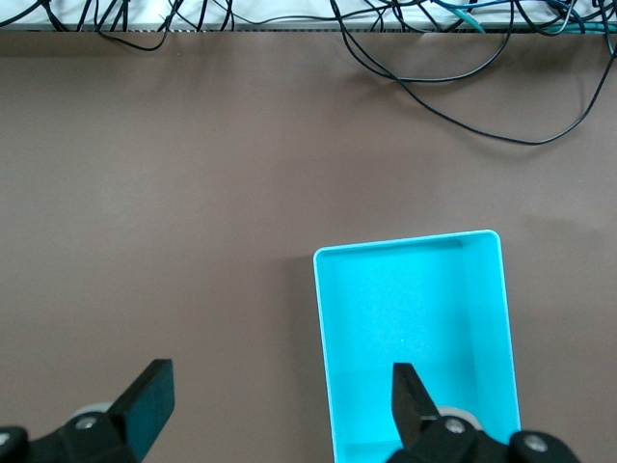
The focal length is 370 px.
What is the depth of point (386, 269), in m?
0.58
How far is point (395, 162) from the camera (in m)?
0.59
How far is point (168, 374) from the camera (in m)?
0.15
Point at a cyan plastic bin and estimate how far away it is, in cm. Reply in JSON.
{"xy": [418, 301], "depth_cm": 58.0}
